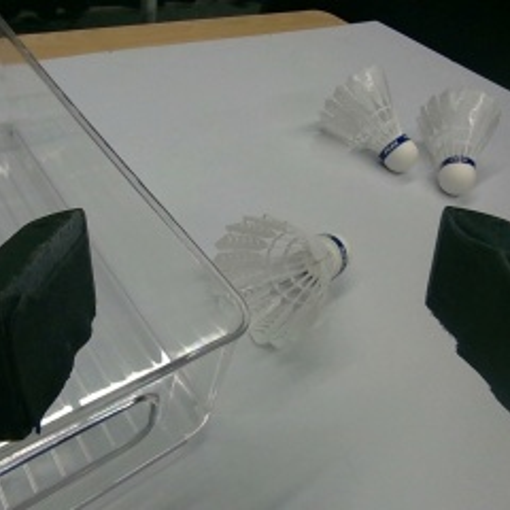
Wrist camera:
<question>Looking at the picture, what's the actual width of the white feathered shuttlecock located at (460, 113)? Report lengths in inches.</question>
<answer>Around 2.0in</answer>
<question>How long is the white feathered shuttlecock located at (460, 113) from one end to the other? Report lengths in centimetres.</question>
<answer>Around 7.2cm</answer>
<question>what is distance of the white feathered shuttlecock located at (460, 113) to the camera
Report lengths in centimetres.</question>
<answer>Around 35.9cm</answer>
